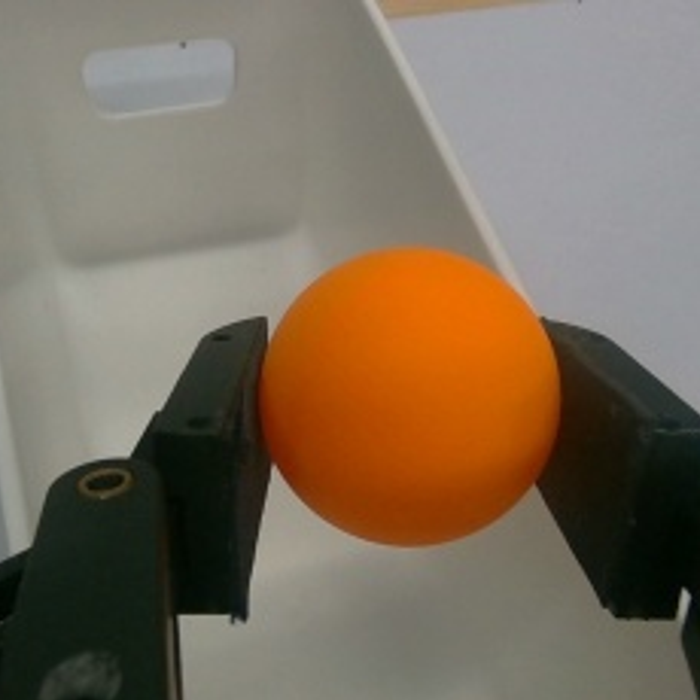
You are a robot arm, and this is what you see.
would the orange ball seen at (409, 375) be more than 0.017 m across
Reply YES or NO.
YES
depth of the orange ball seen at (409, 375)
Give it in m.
about 0.081 m
